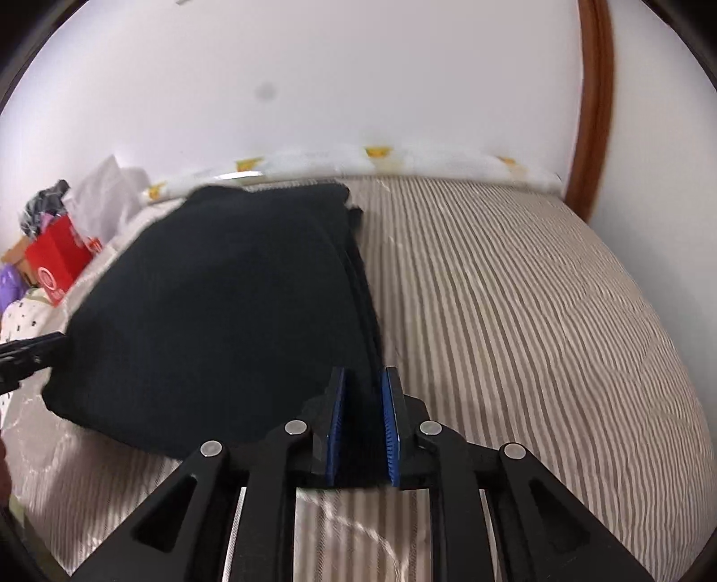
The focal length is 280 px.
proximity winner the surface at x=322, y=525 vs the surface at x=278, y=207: The surface at x=322, y=525
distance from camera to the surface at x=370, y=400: 122 millimeters
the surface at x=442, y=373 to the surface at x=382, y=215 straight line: 234 millimeters
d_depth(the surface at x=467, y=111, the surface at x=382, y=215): 64 millimeters
